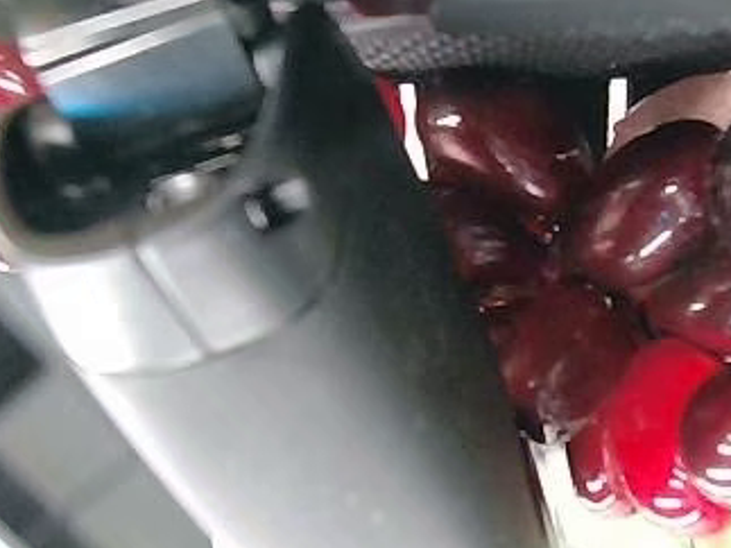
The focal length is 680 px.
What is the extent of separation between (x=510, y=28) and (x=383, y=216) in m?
0.022

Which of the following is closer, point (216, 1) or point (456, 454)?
point (216, 1)

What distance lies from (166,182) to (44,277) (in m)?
0.013

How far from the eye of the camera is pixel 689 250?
0.089 meters

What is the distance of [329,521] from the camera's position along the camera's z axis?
0.074 metres

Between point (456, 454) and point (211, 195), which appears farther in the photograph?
point (456, 454)

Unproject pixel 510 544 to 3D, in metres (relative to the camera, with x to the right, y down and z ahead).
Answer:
(0.019, 0.035, 0.086)

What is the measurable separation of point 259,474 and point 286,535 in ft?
0.033

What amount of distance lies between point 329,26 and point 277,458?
0.134 feet

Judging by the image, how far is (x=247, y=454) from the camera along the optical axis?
0.220 ft

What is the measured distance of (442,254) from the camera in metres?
0.075

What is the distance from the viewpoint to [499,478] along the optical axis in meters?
0.082

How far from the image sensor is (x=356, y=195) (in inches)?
2.42

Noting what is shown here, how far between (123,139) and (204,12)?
1.4 cm

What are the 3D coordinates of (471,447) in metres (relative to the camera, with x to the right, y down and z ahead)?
(0.012, 0.020, 0.077)

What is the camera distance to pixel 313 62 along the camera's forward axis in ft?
0.193

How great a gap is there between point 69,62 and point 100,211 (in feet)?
0.039

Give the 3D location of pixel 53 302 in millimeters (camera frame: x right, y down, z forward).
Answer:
(-24, 2, 59)

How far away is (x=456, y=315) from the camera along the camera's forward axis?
75 millimetres

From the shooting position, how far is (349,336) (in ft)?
0.206
